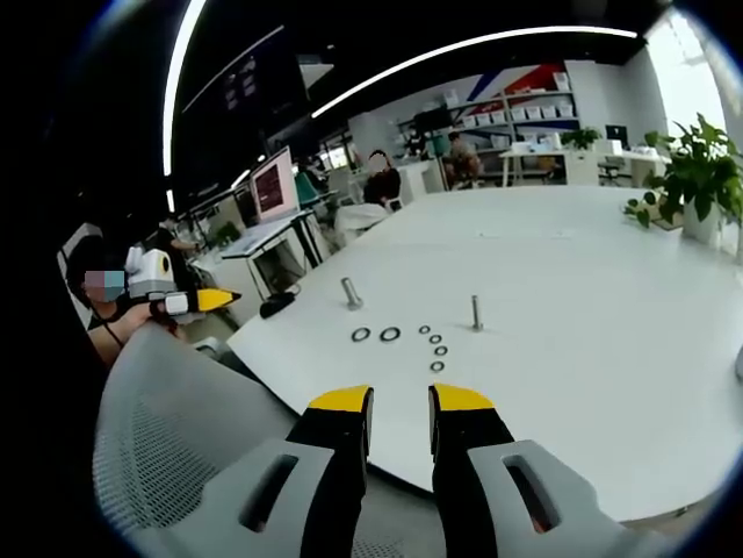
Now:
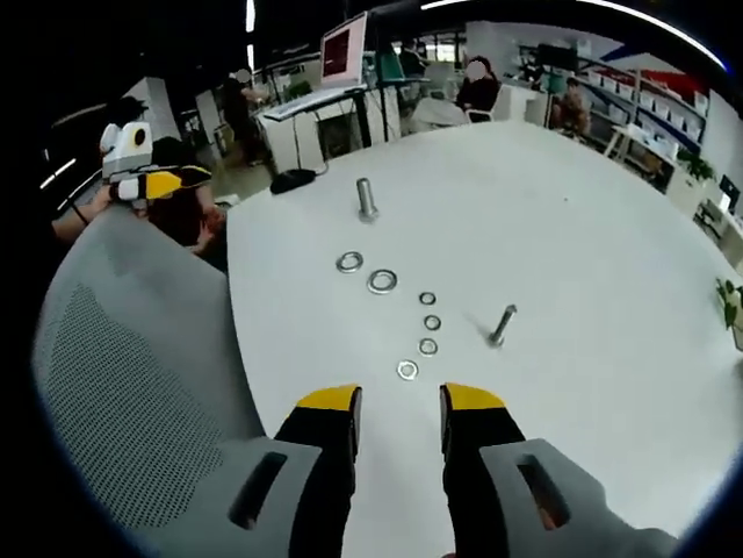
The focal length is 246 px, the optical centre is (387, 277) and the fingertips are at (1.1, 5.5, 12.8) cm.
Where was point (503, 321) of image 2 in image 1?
[474, 309]
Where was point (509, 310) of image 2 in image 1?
[474, 299]
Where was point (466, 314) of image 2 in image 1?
[453, 324]
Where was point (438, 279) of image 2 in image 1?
[425, 317]
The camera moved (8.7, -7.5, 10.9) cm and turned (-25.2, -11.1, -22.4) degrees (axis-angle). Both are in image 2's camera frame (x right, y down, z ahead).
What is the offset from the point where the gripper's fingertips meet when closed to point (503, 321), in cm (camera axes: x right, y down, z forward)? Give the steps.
Match in image 1: (474, 309)
Lens distortion: small
Corrected for the turn = (474, 309) rotated by (25.2, 11.1, 22.4) degrees = (534, 244)
Disparity in y = 244 − 321 = -77 px
Pixels from centre = 244 − 277 = -33 px
Depth = (focal length × move down − pixels from centre × move ahead) ÷ disparity = (246 × (-7.5) − (-33) × 10.9) ÷ (-77) = (-1845 − (-359.7)) ÷ (-77) = -1485.3 ÷ (-77) = 19.3 cm
Right of the camera ≈ 10.0 cm
Down from the camera ≈ 3.7 cm
Offset = (right, down, depth) − fingertips = (10.0, 3.7, 19.3) − (1.1, 5.5, 12.8) = (8.9, -1.8, 6.5) cm
Between the fingers? no
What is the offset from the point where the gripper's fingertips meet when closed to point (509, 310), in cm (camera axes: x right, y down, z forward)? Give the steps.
Match in image 1: (474, 299)
Lens distortion: small
Corrected for the turn = (474, 299) rotated by (25.2, 11.1, 22.4) degrees = (540, 234)
Disparity in y = 234 − 310 = -76 px
Pixels from centre = 234 − 277 = -43 px
Depth = (focal length × move down − pixels from centre × move ahead) ÷ disparity = (246 × (-7.5) − (-43) × 10.9) ÷ (-76) = (-1845 − (-468.7)) ÷ (-76) = -1376.3 ÷ (-76) = 18.1 cm
Right of the camera ≈ 9.9 cm
Down from the camera ≈ 2.7 cm
Offset = (right, down, depth) − fingertips = (9.9, 2.7, 18.1) − (1.1, 5.5, 12.8) = (8.8, -2.8, 5.3) cm
Between the fingers? no
